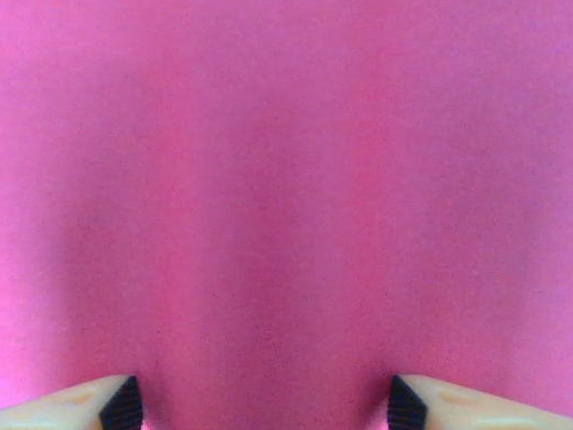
The camera sees the spot at pixel (523, 255) at a depth of three inches.
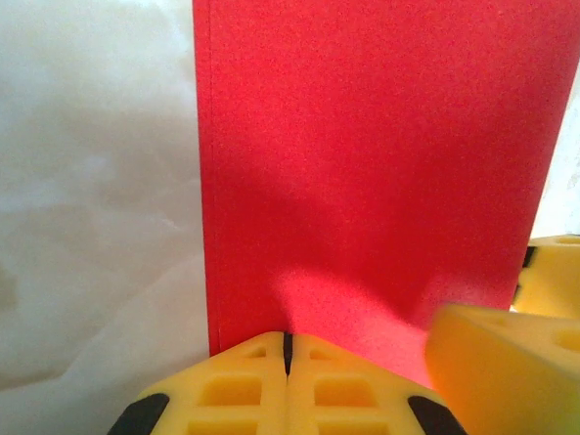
The camera sees the spot at pixel (374, 74) at a depth of three inches.
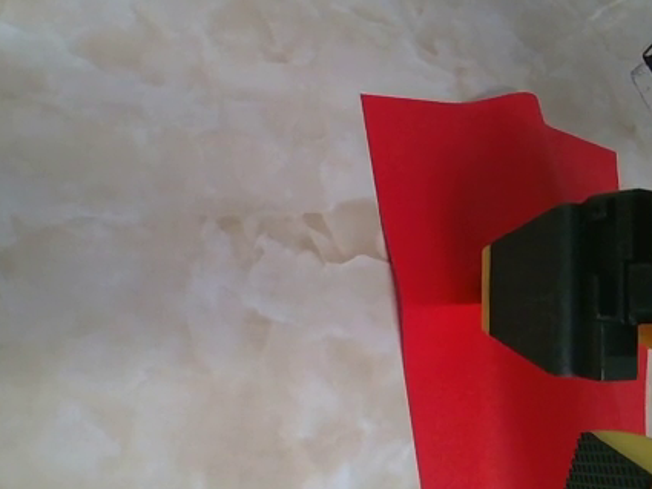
The camera sees the spot at pixel (226, 111) at a depth of nine inches.
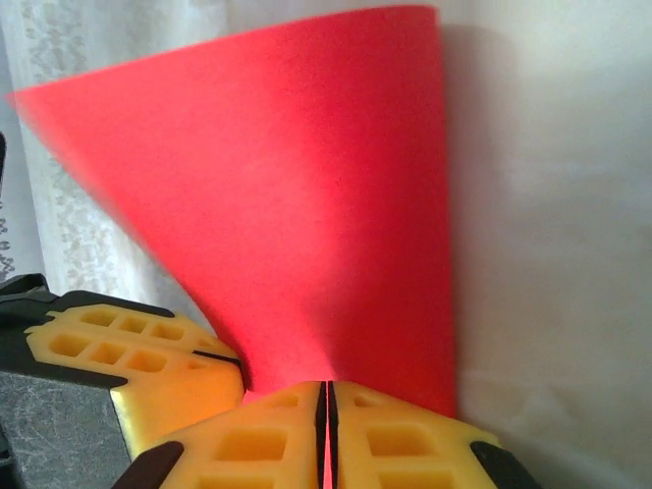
The camera sees the spot at pixel (245, 418) at a depth of three inches.
